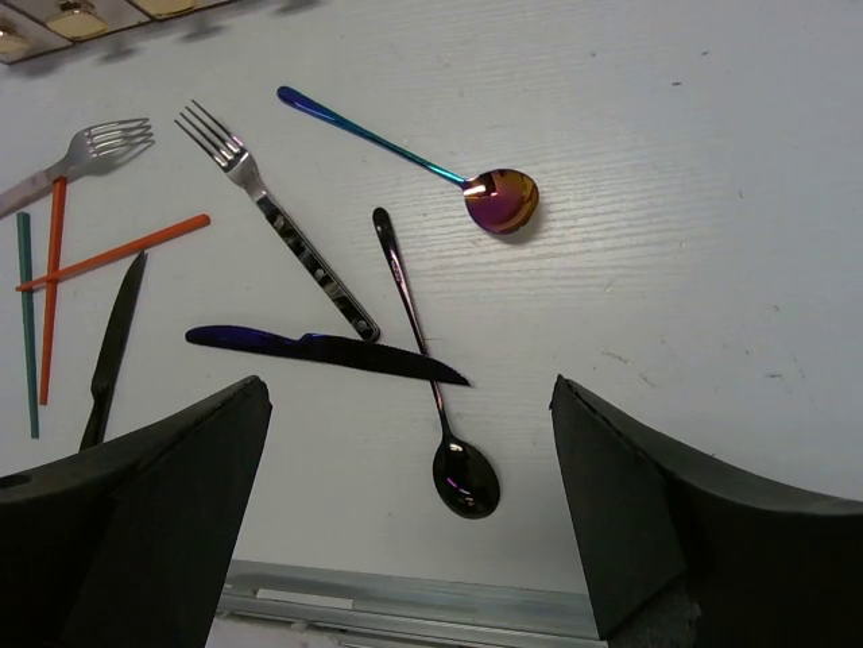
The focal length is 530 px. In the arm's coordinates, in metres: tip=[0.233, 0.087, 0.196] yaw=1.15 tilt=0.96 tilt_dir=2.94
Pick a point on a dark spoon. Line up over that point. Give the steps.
Dark spoon: at (465, 479)
Going straight down, the gripper lands at: (509, 370)
Offset right in the image: about -0.026 m
Offset up in the image: about -0.069 m
Image right, in the arm's axes = (cos(yaw), sin(yaw)) = (cos(1.15), sin(1.15)) = (0.408, 0.913)
Image up, in the arm's axes = (-sin(yaw), cos(yaw)) = (-0.913, 0.408)
Move = offset right * image right + offset up * image up = -0.026 * (0.408, 0.913) + (-0.069) * (-0.913, 0.408) = (0.052, -0.052) m
New position = tip + move = (0.233, 0.087) + (0.052, -0.052) = (0.285, 0.035) m
Distance to move = sqrt(0.052^2 + (-0.052)^2) = 0.074 m
Already lined up (within 0.02 m)? 0.074 >= 0.02, so no
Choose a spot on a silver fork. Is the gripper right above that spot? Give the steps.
Silver fork: at (211, 135)
Going straight down, the gripper lands at: (509, 370)
Offset right in the image: about -0.220 m
Offset up in the image: about 0.168 m
Image right, in the arm's axes = (cos(yaw), sin(yaw)) = (cos(1.15), sin(1.15)) = (0.408, 0.913)
Image up, in the arm's axes = (-sin(yaw), cos(yaw)) = (-0.913, 0.408)
Move = offset right * image right + offset up * image up = -0.220 * (0.408, 0.913) + 0.168 * (-0.913, 0.408) = (-0.243, -0.132) m
New position = tip + move = (0.233, 0.087) + (-0.243, -0.132) = (-0.010, -0.045) m
Distance to move = sqrt((-0.243)^2 + (-0.132)^2) = 0.277 m
Lined up (within 0.02 m)? 0.277 >= 0.02, so no
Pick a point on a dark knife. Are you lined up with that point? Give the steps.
Dark knife: at (333, 350)
Going straight down, the gripper lands at: (509, 370)
Offset right in the image: about -0.118 m
Offset up in the image: about 0.011 m
Image right, in the arm's axes = (cos(yaw), sin(yaw)) = (cos(1.15), sin(1.15)) = (0.408, 0.913)
Image up, in the arm's axes = (-sin(yaw), cos(yaw)) = (-0.913, 0.408)
Move = offset right * image right + offset up * image up = -0.118 * (0.408, 0.913) + 0.011 * (-0.913, 0.408) = (-0.058, -0.103) m
New position = tip + move = (0.233, 0.087) + (-0.058, -0.103) = (0.175, -0.016) m
Distance to move = sqrt((-0.058)^2 + (-0.103)^2) = 0.118 m
Lined up (within 0.02 m)? 0.118 >= 0.02, so no
